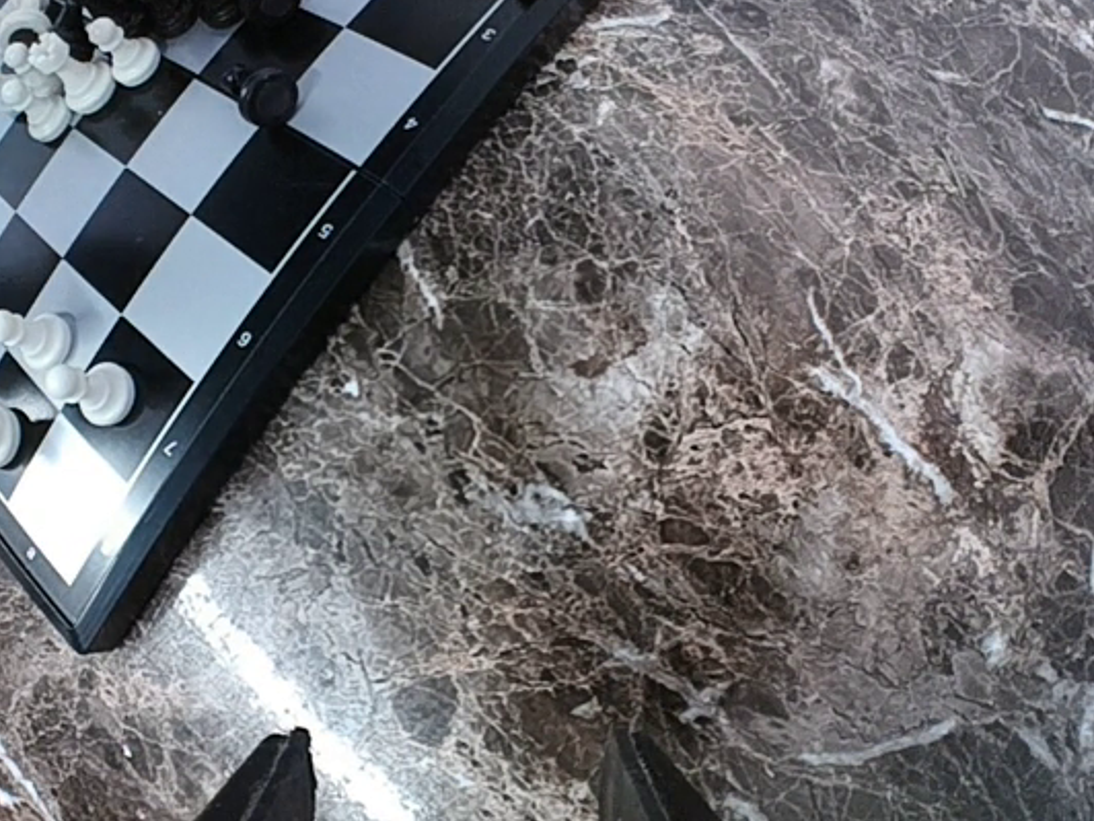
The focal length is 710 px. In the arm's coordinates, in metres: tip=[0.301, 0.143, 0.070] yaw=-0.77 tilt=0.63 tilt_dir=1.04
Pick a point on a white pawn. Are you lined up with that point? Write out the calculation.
White pawn: at (99, 389)
Where the gripper would land, going straight down: (504, 682)
Offset right in the picture ≈ -0.096 m
Offset up in the picture ≈ 0.069 m
Picture right, in the arm's axes = (cos(yaw), sin(yaw)) = (cos(-0.77), sin(-0.77)) = (0.718, -0.696)
Picture up, in the arm's axes = (-sin(yaw), cos(yaw)) = (0.696, 0.718)
Move = offset right × picture right + offset up × picture up = -0.096 × (0.718, -0.696) + 0.069 × (0.696, 0.718) = (-0.021, 0.116) m
Goal = tip + move = (0.301, 0.143) + (-0.021, 0.116) = (0.280, 0.259) m
Distance to move = √((-0.021)² + 0.116²) = 0.118 m
Lined up (within 0.02 m)? 0.118 ≥ 0.02, so no
